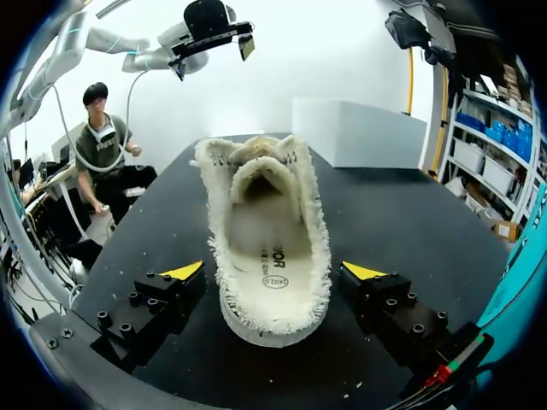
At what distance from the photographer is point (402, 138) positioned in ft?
1.108

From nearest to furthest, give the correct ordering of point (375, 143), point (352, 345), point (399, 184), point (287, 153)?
point (352, 345) < point (287, 153) < point (399, 184) < point (375, 143)

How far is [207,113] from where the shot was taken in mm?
1266

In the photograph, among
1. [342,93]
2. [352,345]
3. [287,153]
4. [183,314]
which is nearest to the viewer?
[183,314]

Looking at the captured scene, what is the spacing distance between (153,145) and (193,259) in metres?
1.646

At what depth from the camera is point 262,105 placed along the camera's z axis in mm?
1301

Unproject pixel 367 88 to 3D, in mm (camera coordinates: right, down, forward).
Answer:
(843, -1035, 1236)

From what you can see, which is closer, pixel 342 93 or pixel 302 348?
pixel 302 348

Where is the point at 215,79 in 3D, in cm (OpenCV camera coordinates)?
(-46.1, -96.8, 111.9)

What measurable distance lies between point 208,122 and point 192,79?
41.2cm

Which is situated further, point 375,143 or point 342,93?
point 342,93

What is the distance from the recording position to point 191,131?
4.354 feet

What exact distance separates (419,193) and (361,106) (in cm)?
20.6

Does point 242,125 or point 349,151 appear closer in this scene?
point 349,151

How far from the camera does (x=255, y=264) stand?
0.401 feet

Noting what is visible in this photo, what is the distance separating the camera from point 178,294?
66 millimetres

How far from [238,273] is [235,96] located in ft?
4.778

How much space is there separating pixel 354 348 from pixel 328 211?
168 mm

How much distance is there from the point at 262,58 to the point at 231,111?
0.515 meters

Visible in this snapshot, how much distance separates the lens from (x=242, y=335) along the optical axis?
91 millimetres

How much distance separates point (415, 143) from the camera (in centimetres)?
34.6

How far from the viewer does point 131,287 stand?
117 millimetres

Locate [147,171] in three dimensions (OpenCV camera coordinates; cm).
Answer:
(-90.1, -22.3, 103.8)
